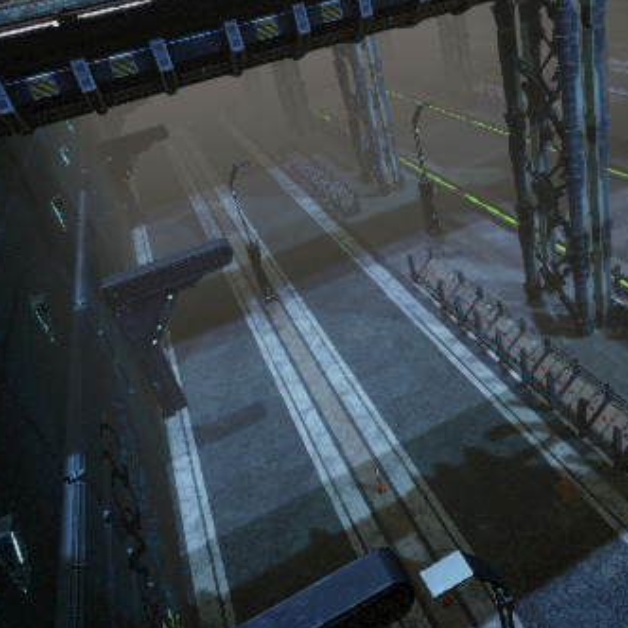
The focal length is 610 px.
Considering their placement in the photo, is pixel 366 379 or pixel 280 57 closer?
pixel 280 57

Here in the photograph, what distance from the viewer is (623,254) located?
2255cm

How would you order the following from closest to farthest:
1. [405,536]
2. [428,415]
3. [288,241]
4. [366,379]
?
[405,536]
[428,415]
[366,379]
[288,241]

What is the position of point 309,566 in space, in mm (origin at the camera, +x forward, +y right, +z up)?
(14541, 32, -5573)

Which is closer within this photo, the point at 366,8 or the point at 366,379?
the point at 366,8

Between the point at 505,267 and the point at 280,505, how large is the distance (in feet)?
39.0

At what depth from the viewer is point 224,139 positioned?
1859 inches

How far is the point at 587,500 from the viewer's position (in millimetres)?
13573

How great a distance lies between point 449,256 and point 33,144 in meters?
14.9

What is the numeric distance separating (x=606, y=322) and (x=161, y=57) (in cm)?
1448

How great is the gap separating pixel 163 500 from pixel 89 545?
7376 millimetres

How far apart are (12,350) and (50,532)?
270cm

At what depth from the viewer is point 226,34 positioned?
1095 centimetres

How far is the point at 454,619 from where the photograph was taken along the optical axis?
492 inches

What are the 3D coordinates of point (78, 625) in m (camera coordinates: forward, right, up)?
(7.90, -2.60, -3.50)

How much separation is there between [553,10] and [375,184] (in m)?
19.1

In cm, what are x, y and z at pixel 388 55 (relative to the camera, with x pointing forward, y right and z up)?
(5716, 753, 2576)

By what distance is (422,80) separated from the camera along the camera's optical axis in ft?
159

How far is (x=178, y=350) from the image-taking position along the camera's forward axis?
77.2ft

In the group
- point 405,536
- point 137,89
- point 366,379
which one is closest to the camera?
point 137,89

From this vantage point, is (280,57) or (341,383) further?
(341,383)

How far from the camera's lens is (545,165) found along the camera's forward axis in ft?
57.7

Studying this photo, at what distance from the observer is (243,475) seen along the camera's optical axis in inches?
686
